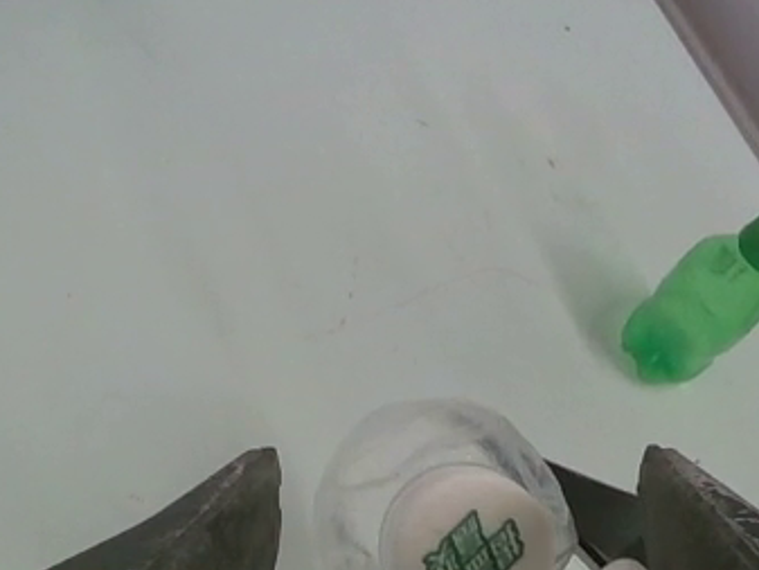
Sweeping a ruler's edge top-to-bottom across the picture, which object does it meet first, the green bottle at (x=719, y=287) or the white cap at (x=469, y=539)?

The green bottle

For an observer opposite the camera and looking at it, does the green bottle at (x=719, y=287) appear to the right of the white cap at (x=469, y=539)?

No

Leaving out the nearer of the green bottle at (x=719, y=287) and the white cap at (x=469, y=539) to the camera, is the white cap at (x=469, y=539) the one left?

No

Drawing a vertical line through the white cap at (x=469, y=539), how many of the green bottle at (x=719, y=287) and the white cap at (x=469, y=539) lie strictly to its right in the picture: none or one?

One

